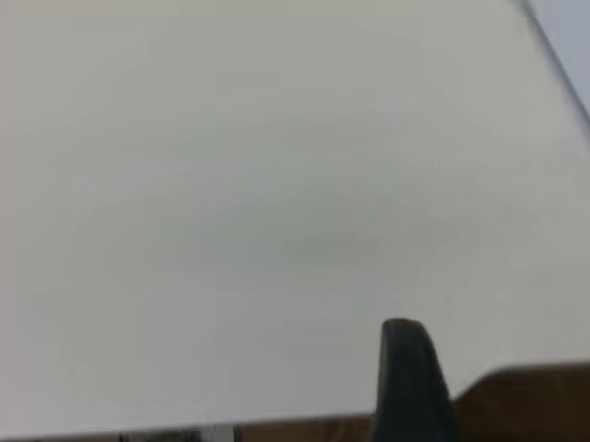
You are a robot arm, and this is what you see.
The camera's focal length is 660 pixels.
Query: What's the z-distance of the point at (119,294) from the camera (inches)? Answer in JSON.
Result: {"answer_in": 19.4}
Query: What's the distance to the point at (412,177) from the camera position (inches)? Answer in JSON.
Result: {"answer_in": 20.3}
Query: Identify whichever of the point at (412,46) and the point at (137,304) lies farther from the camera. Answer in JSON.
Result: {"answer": "point at (412,46)"}
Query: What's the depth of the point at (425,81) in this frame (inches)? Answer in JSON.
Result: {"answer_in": 21.6}
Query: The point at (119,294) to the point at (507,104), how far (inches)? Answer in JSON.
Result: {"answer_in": 13.4}
